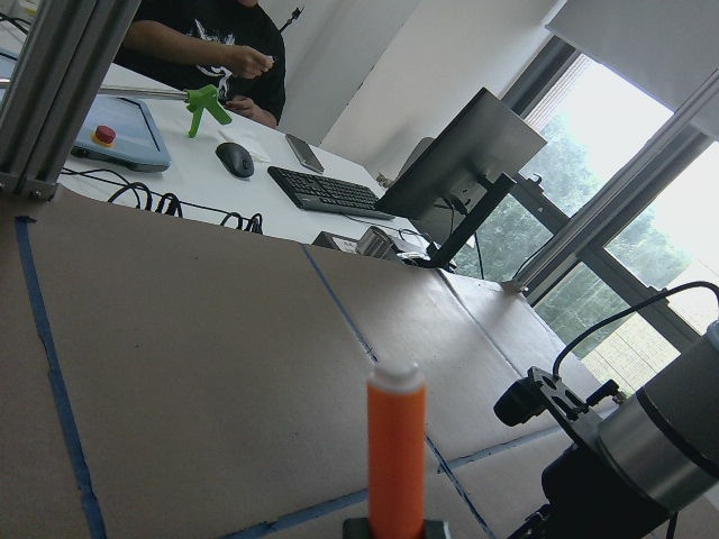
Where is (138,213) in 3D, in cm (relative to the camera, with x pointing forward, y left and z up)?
(62.3, 26.4, 7.0)

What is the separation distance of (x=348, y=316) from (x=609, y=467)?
44.3cm

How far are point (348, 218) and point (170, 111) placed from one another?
0.488 metres

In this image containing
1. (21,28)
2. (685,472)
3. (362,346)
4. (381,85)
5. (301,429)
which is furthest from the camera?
(381,85)

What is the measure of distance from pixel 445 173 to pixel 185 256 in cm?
68.0

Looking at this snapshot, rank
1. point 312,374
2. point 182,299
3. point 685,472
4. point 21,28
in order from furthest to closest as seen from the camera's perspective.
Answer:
point 21,28
point 312,374
point 182,299
point 685,472

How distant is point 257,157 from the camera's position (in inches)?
49.79

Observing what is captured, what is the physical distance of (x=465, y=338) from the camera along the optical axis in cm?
95.7

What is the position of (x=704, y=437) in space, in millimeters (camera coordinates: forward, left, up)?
(330, -219, -105)

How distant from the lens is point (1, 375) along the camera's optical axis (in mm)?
373

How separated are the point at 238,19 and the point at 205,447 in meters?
1.497

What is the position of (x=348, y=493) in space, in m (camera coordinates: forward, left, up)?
(0.495, 0.011, -0.209)

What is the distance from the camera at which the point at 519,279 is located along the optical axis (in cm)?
140.0

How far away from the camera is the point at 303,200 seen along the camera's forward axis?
1.212 meters

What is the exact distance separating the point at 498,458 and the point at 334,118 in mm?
1946

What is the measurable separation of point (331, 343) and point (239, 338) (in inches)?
5.67

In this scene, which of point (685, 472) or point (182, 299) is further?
point (182, 299)

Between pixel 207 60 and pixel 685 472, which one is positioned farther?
pixel 207 60

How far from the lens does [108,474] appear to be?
36.7cm

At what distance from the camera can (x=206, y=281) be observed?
60.7 centimetres

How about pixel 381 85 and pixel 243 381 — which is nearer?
pixel 243 381

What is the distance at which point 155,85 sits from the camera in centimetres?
114.2

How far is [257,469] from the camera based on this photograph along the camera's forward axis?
0.450 metres
